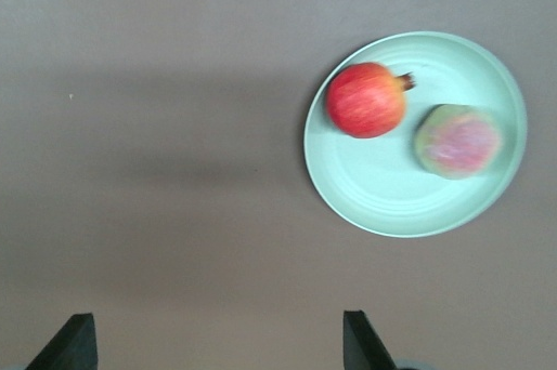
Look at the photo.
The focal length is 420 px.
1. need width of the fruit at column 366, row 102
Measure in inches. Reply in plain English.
Looks like 3.1 inches.
